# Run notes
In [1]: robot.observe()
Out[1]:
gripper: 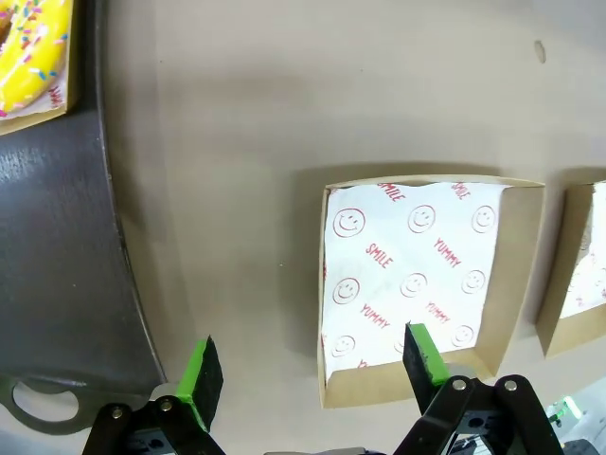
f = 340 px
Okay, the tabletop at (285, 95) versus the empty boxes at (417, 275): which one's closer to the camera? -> The tabletop
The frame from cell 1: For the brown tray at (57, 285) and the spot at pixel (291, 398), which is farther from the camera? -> The spot at pixel (291, 398)
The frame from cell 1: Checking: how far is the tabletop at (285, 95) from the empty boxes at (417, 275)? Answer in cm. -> 13.3cm
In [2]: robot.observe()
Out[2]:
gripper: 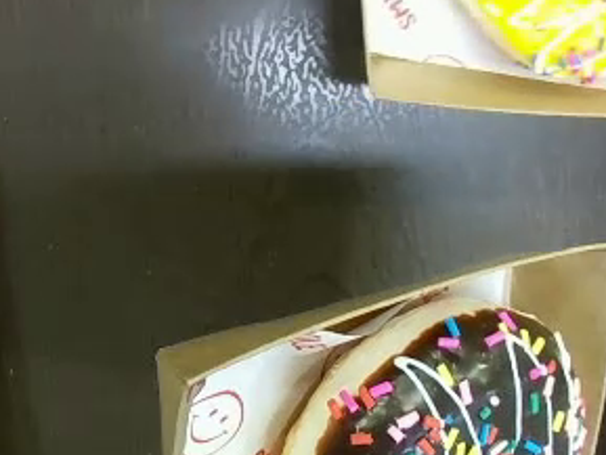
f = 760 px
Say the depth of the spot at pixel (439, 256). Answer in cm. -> 28.1cm
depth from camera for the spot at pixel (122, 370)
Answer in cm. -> 27.0cm
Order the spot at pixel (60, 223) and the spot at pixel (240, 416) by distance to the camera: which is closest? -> The spot at pixel (240, 416)
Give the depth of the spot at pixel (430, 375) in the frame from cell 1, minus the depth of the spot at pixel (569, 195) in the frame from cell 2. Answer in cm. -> -18.3cm
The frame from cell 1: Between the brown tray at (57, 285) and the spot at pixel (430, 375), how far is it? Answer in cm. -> 22.2cm
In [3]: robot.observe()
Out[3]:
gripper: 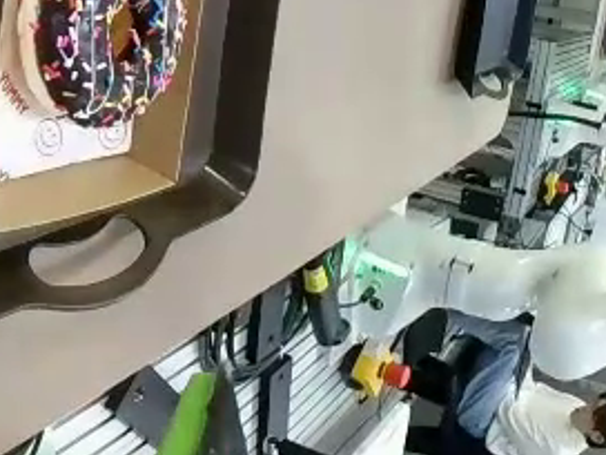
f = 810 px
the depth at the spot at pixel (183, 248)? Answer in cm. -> 52.5cm
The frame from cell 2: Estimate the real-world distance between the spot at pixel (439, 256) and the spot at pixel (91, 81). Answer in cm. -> 13.9cm
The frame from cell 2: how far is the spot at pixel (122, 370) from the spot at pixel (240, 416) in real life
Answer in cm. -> 13.1cm
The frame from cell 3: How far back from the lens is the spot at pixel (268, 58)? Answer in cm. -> 49.5cm
